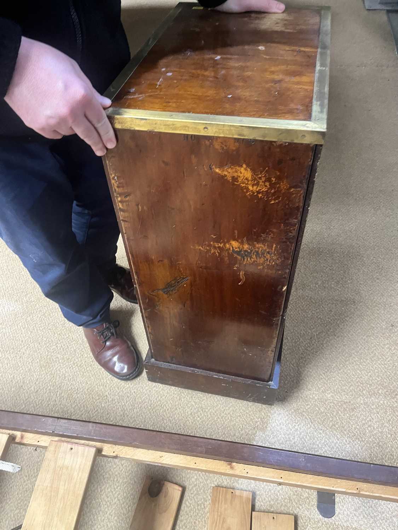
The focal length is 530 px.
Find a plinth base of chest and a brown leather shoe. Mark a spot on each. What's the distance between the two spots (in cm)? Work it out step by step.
Plinth base of chest: pixel (214, 380), depth ≈ 142.8 cm
Brown leather shoe: pixel (113, 351), depth ≈ 153.5 cm
Difference across the image ≈ 29.7 cm
Depth difference = 153.5 - 142.8 = 10.7 cm
Straight-line distance = sqrt(difference across the image^2 + depth difference^2) = sqrt(29.7^2 + 10.7^2) = 31.6 cm
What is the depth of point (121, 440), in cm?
131.3
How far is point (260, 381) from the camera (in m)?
1.391
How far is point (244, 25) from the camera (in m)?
1.089
